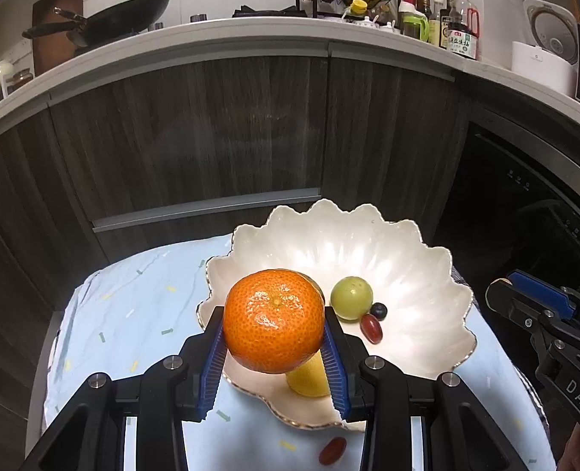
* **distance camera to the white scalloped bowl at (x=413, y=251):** 31 cm
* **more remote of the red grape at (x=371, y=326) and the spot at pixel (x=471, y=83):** The spot at pixel (x=471, y=83)
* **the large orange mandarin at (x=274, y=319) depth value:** 9 cm
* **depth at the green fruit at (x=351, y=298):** 26 cm
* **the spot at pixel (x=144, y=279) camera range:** 32 cm
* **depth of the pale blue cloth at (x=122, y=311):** 27 cm
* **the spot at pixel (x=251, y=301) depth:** 10 cm
